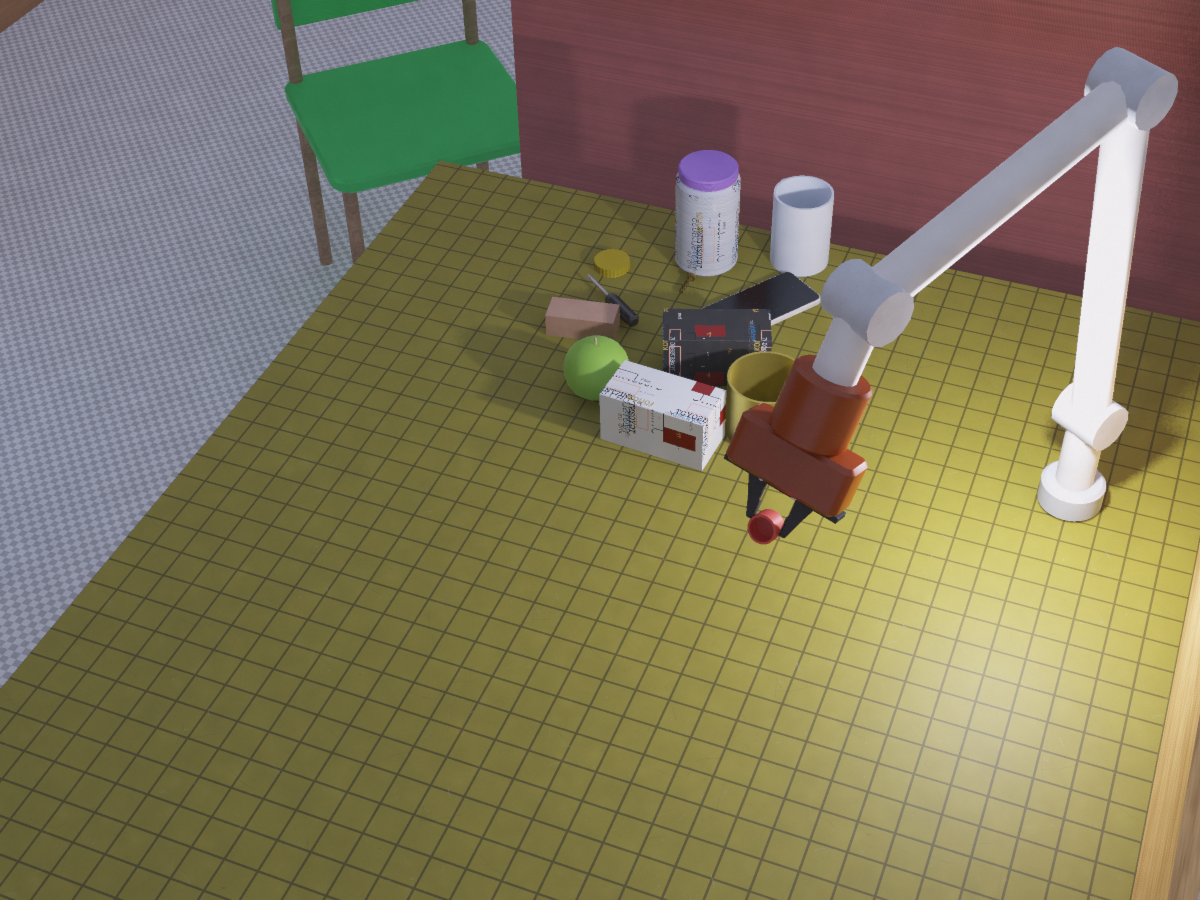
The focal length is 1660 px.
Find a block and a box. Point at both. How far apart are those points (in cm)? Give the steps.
Block: at (581, 318), depth: about 205.1 cm
Box: at (712, 341), depth: about 195.3 cm
Gap across the image: about 15.9 cm
Depth gap = 205.1 - 195.3 = 9.8 cm
Straight-line distance = sqrt(gap across the image^2 + depth gap^2) = sqrt(15.9^2 + 9.8^2) = 18.7 cm
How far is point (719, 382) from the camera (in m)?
1.996
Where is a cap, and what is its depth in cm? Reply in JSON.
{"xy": [611, 263], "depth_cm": 216.4}
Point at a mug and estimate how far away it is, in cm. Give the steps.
Pixel: (801, 225)
Edges: (798, 276), (804, 176)
Size in pixels = sqrt((804 - 798)^2 + (276 - 176)^2) = 100 px
Physical size: about 12.9 cm
Depth = focal length * physical size / size in pixels = 1660 * 12.9 / 100 = 214.1 cm
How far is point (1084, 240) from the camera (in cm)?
239.1
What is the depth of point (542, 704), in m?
1.656
